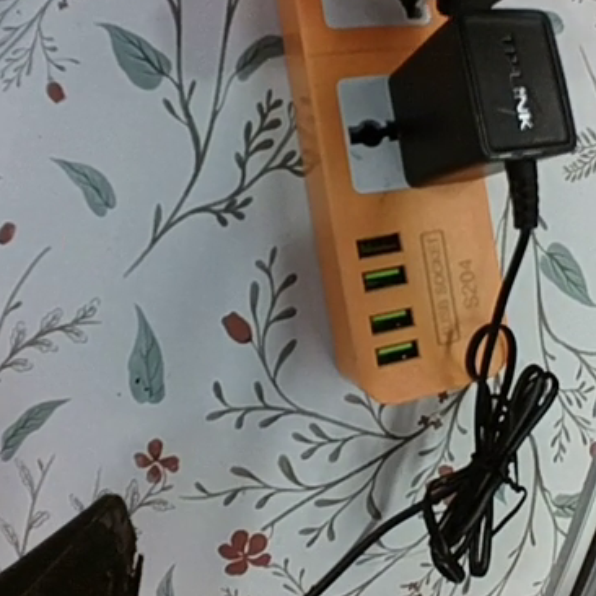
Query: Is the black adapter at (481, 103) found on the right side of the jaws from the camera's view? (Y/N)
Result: Y.
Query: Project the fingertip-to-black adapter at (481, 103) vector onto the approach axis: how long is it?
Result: Approx. 5.2 centimetres.
